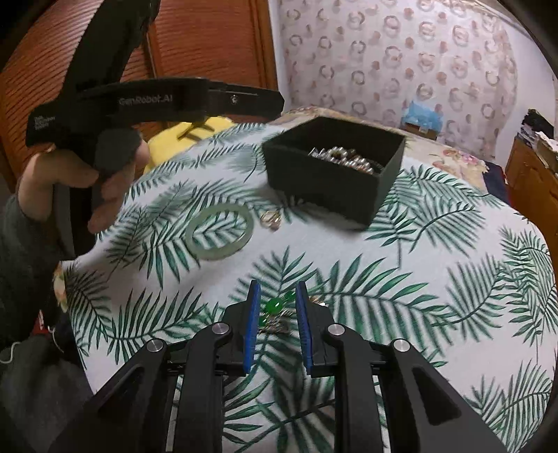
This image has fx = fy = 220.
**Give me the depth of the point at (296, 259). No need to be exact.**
7 inches

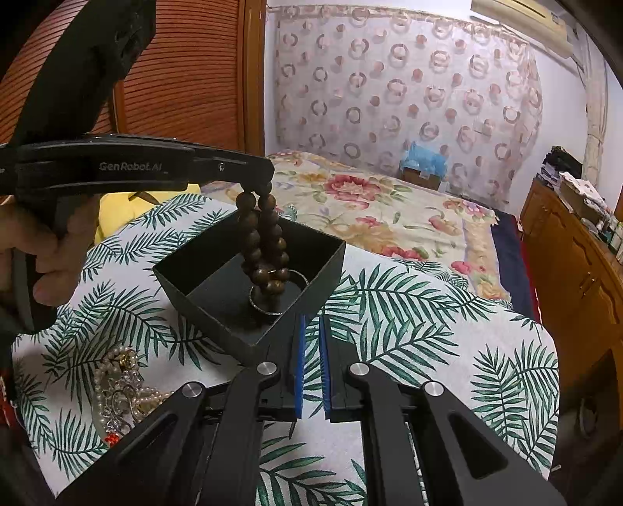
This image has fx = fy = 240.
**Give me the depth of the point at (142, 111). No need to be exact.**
24 inches

